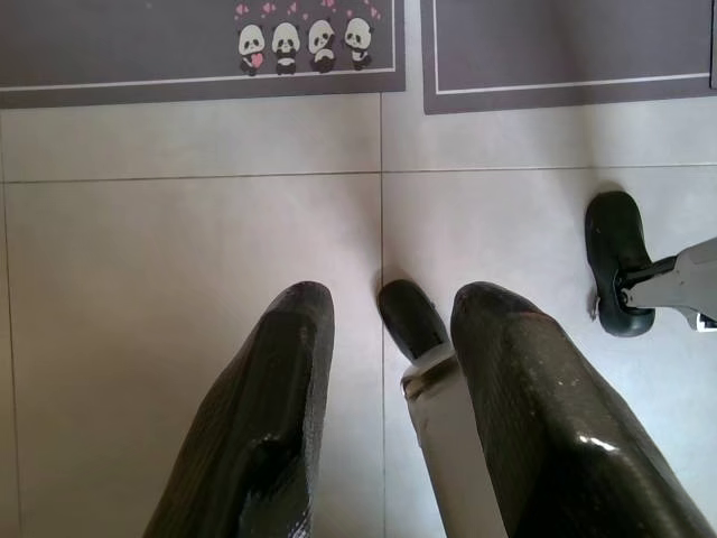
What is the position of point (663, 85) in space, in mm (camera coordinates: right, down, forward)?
(395, -235, 591)

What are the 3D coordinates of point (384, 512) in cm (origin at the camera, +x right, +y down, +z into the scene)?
(3.3, 36.2, 65.8)

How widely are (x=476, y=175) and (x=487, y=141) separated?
0.047 metres

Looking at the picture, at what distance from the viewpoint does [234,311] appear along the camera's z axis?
0.652 meters

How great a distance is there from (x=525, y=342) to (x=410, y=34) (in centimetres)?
62.8

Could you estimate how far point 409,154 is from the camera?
0.619m

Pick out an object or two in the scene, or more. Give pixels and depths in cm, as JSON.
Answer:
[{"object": "tiled floor", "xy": [169, 224], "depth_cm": 64.8}]

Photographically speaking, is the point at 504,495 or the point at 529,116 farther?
the point at 529,116

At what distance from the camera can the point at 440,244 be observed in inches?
24.65

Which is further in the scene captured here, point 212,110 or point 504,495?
point 212,110

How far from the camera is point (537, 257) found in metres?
0.620

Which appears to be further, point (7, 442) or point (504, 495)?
point (7, 442)

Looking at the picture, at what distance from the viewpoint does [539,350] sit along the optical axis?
0.065 m

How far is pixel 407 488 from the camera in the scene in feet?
2.141

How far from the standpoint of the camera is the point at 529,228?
617 millimetres

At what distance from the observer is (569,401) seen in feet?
0.189

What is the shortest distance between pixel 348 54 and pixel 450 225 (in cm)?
27.1

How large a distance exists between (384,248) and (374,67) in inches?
9.63
